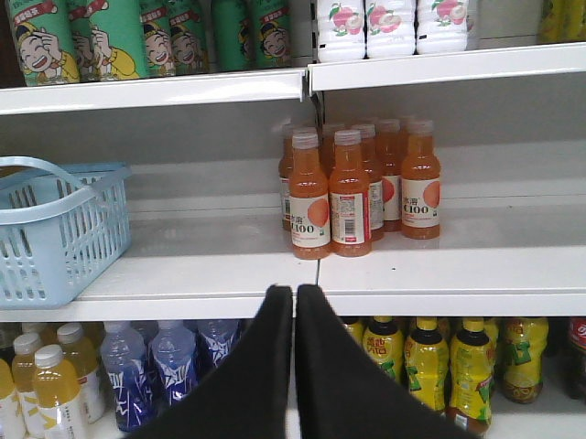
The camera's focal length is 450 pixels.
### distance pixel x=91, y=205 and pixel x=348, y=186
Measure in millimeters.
387

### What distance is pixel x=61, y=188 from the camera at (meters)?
0.831

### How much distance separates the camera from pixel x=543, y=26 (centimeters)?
76.6

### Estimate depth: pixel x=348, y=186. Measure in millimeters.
687

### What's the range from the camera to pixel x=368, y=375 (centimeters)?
7.6

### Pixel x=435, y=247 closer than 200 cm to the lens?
Yes.

